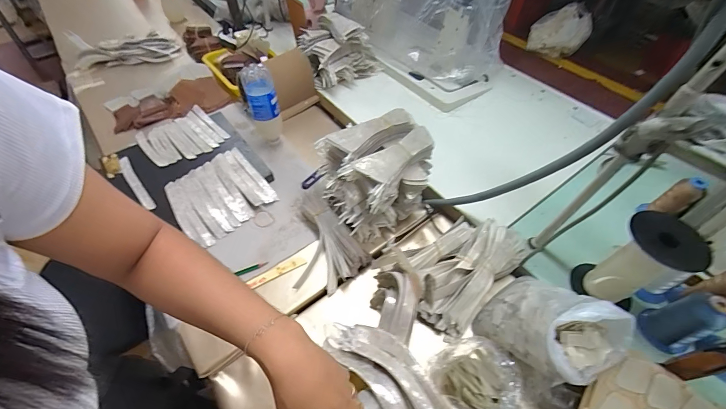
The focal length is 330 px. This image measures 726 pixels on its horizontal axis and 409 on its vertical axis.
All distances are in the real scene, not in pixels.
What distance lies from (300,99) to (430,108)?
1.207 ft

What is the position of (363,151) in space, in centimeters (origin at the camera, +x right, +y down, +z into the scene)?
(0.0, -9.5, 59.3)

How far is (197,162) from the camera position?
777 mm

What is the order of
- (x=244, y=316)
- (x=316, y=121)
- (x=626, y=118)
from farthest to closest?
(x=316, y=121) → (x=626, y=118) → (x=244, y=316)

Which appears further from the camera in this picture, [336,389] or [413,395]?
[413,395]

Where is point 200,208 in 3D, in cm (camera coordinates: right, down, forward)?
(-33.8, 0.8, 67.9)

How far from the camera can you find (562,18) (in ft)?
7.406

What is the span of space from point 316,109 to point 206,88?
32.0 centimetres

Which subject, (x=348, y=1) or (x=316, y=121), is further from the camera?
(x=348, y=1)

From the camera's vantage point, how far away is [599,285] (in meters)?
0.503

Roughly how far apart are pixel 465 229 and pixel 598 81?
7.614 ft

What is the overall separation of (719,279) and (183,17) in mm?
1678

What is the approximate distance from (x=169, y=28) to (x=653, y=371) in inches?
66.69

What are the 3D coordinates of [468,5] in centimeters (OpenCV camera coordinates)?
(26.7, -50.2, 82.4)

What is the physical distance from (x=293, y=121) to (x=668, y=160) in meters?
0.910

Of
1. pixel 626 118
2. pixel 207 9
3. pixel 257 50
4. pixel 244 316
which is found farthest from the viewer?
pixel 207 9

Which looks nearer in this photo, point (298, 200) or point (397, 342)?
point (397, 342)

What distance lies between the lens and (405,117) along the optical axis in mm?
622

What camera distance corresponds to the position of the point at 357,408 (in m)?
0.337

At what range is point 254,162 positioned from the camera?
2.537 ft

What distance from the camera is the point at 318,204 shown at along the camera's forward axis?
2.211 feet

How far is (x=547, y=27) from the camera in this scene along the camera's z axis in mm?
2293

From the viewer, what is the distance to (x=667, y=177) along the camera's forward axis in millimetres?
727
